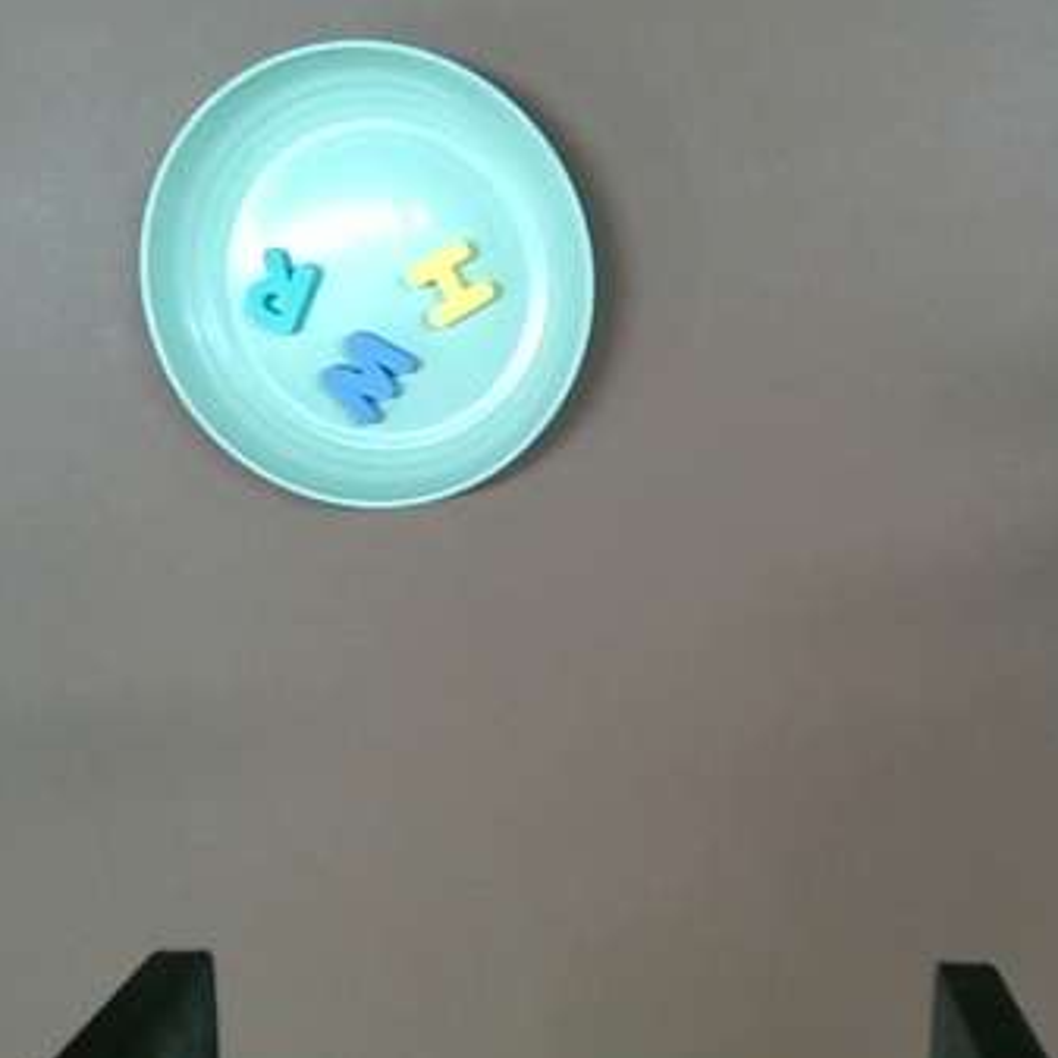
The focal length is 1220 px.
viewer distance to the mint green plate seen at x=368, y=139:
53.3 centimeters
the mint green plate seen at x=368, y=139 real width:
20.1 centimeters
